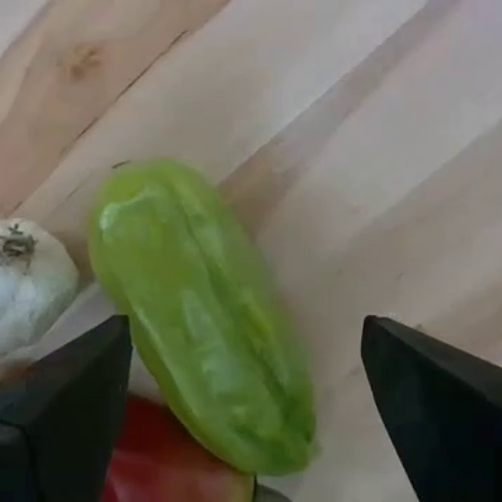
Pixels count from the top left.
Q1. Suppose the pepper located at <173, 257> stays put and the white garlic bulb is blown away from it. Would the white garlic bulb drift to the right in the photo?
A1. no

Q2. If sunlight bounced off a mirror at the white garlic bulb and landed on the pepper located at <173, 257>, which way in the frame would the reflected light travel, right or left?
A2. right

